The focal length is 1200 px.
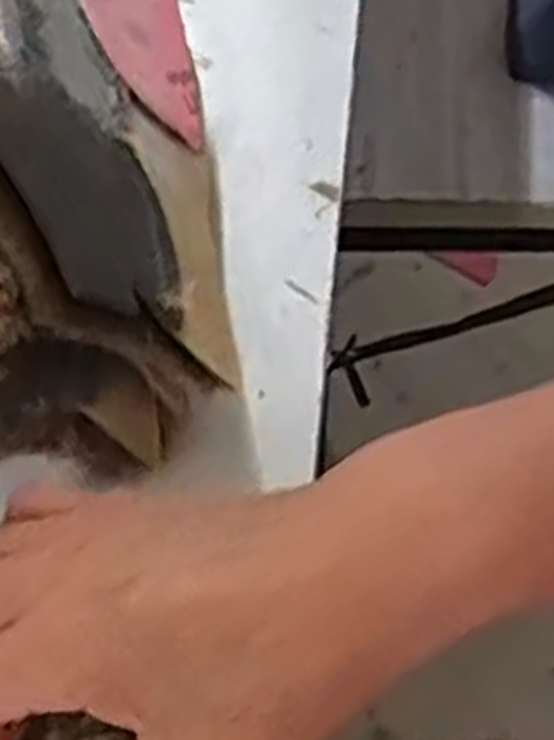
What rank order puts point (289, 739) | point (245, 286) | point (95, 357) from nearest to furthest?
point (289, 739) → point (95, 357) → point (245, 286)

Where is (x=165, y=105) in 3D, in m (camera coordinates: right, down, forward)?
(-0.042, -0.100, 0.471)

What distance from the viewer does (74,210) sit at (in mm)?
372

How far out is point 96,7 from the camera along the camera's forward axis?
1.561ft

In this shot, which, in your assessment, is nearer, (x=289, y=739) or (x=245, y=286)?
(x=289, y=739)

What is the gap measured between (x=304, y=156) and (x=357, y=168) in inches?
18.09

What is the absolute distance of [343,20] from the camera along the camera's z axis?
0.558m

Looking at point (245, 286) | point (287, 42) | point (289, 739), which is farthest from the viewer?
point (287, 42)

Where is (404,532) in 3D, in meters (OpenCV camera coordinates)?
(0.031, 0.040, 0.292)

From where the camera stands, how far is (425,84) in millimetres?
1011

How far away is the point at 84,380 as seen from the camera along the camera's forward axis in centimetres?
38.3

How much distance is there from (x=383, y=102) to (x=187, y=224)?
2.024ft

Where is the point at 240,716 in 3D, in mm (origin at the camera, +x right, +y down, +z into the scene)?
(-9, 83, 280)

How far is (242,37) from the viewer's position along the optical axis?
545 millimetres

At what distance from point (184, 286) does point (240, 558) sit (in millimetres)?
141

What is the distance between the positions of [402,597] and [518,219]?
2.198ft

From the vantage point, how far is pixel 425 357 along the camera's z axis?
1.217 meters

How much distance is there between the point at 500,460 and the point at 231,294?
182 millimetres

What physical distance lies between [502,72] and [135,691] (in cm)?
79.6

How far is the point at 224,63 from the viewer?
0.537m

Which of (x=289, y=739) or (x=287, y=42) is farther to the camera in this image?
(x=287, y=42)

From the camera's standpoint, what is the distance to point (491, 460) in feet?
0.971

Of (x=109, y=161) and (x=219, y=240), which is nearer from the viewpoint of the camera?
(x=109, y=161)
